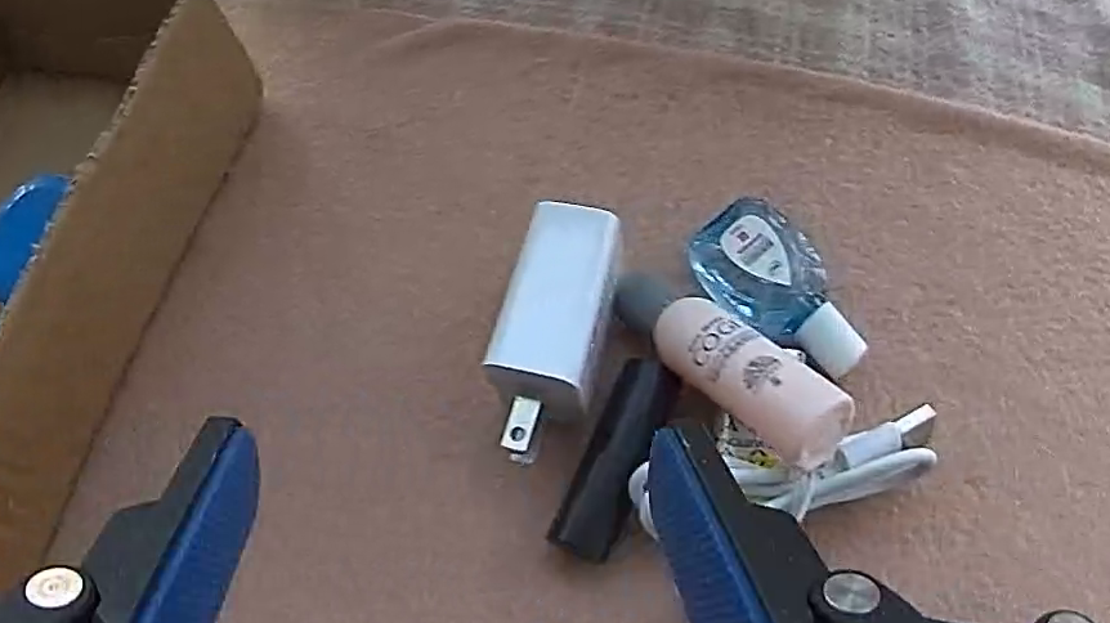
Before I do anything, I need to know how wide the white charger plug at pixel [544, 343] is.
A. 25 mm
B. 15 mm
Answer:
A.
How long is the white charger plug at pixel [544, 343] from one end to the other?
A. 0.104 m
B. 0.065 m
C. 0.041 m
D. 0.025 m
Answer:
B.
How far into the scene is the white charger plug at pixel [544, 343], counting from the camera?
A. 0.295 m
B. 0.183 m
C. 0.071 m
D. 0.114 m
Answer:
B.
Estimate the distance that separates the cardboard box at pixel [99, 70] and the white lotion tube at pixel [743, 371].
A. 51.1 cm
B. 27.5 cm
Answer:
B.
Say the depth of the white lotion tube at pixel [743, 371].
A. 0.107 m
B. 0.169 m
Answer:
B.
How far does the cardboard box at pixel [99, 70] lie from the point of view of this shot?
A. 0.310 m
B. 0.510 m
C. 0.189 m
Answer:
A.
